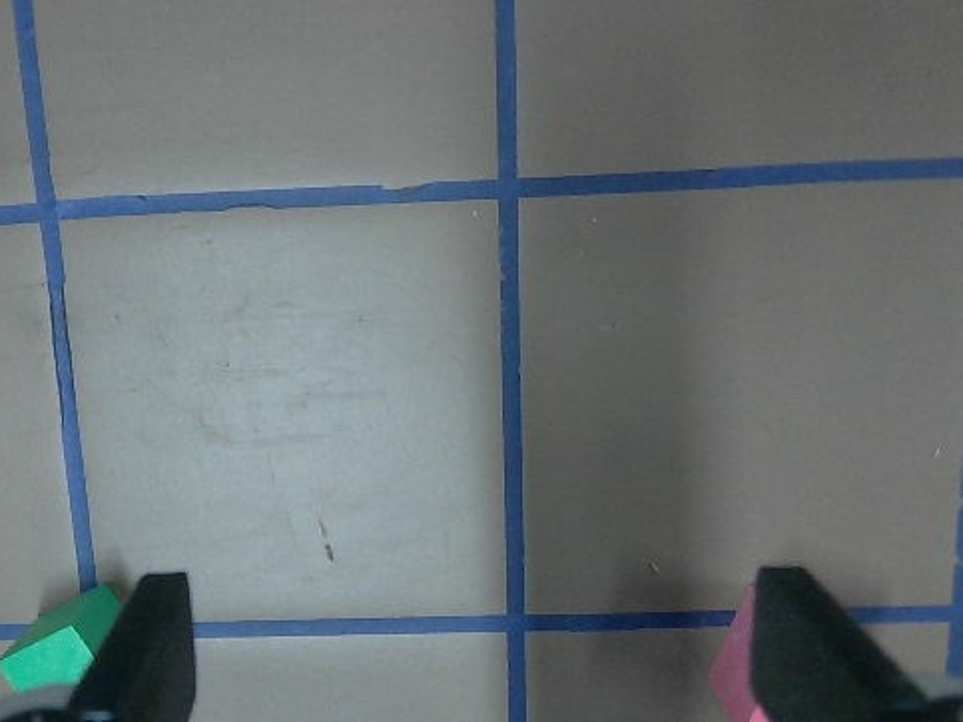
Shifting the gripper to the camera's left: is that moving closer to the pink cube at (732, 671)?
no
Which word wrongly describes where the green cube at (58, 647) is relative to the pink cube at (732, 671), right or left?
right
